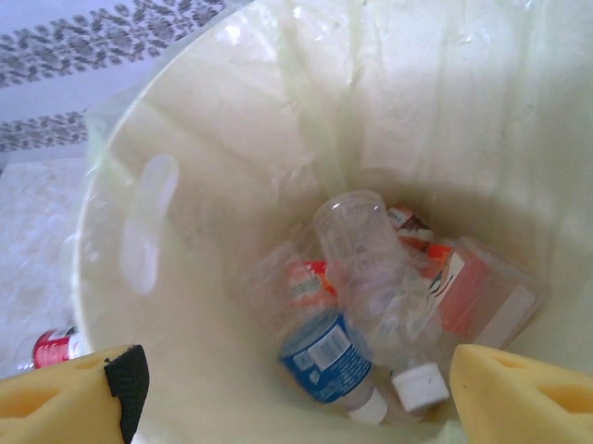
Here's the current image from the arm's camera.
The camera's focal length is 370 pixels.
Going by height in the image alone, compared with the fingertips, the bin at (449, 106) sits higher.
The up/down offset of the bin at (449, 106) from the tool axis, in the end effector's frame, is 37 millimeters up.
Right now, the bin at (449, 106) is 228 millimeters from the gripper tips.
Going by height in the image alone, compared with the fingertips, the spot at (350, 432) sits lower.
